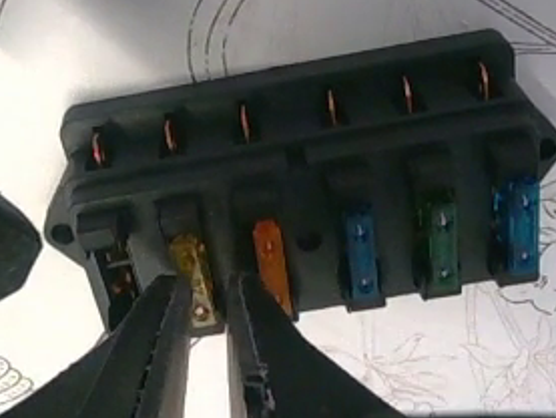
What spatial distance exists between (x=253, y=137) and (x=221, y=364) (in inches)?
2.91

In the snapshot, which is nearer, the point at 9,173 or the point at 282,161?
the point at 282,161

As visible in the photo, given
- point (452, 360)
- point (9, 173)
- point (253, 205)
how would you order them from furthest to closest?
1. point (452, 360)
2. point (9, 173)
3. point (253, 205)

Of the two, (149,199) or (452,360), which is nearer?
(149,199)

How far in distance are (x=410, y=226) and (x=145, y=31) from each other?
2.60 inches

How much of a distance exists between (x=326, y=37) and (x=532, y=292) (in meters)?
0.09

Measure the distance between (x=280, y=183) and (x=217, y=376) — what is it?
77 mm

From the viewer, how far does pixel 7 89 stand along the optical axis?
163 millimetres

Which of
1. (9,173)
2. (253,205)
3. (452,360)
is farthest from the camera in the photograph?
(452,360)

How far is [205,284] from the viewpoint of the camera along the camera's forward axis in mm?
155

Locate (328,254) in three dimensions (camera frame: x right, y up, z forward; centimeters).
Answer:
(1.0, -0.9, 15.7)

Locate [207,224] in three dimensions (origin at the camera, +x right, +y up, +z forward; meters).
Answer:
(-0.014, -0.003, 0.153)

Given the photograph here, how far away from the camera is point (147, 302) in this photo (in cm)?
12.3

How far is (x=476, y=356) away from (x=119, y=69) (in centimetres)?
11.9

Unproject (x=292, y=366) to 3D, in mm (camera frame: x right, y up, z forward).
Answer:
(2, -19, 97)

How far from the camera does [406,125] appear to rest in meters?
0.15

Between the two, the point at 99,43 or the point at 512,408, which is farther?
the point at 512,408

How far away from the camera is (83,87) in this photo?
165 mm

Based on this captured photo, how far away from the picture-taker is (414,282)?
160 mm

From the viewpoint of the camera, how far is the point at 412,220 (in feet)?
0.50

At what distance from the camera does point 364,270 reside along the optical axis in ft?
0.50

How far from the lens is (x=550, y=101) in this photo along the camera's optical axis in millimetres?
176
